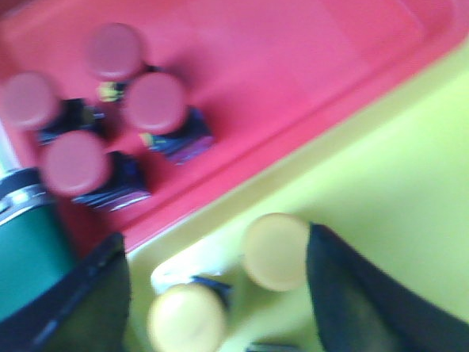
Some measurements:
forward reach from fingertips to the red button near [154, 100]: 4.7 in.
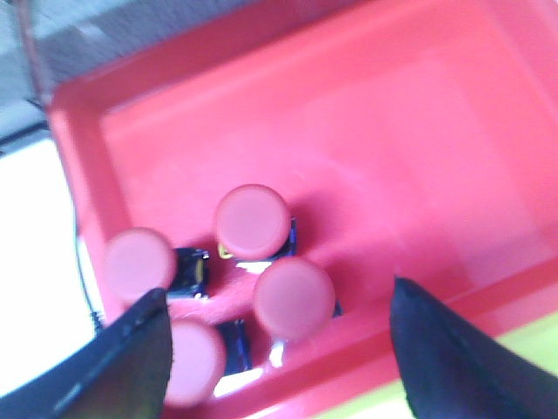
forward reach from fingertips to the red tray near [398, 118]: 7.8 in.
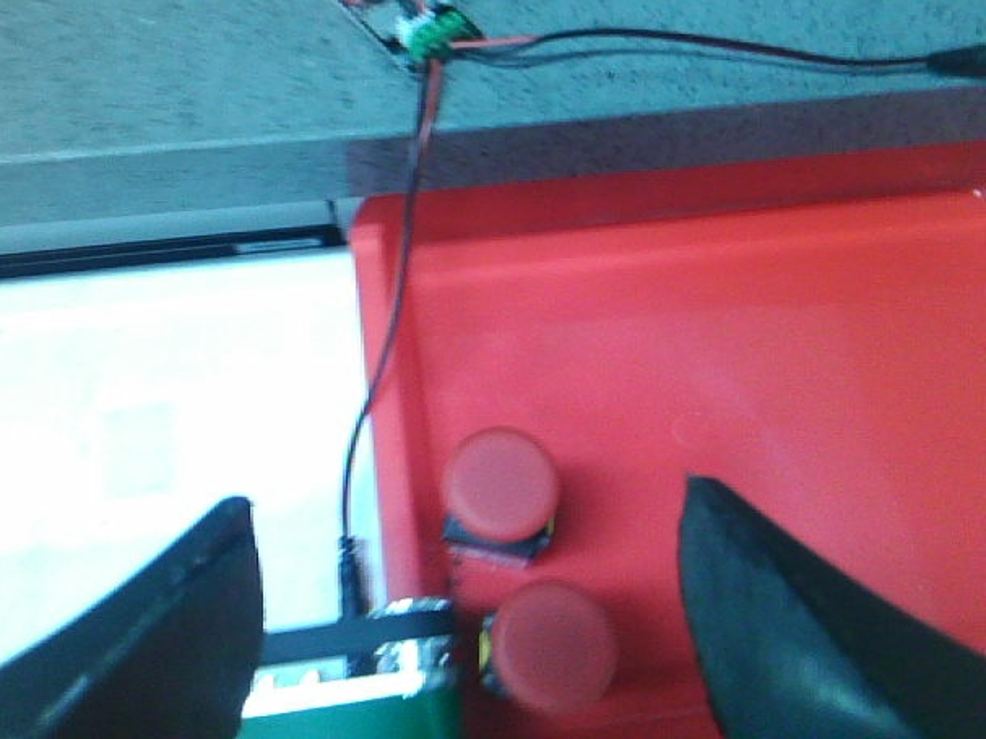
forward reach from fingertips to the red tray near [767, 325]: 9.9 in.
